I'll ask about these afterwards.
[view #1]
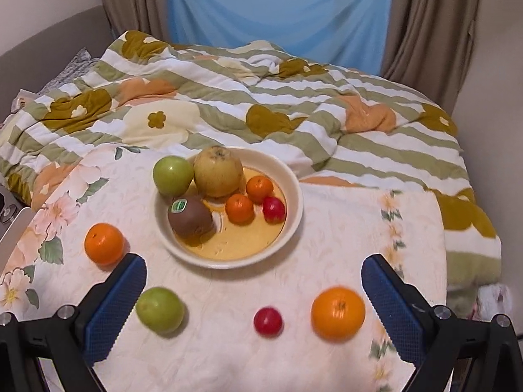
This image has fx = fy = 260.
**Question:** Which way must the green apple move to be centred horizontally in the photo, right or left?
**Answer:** right

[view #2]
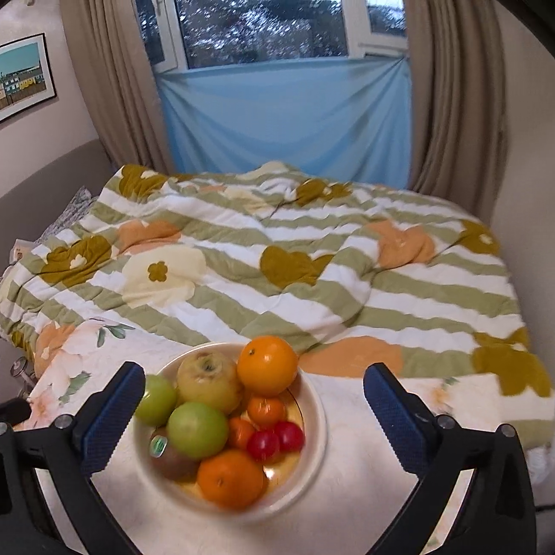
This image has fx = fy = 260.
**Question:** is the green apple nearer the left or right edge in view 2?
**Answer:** left

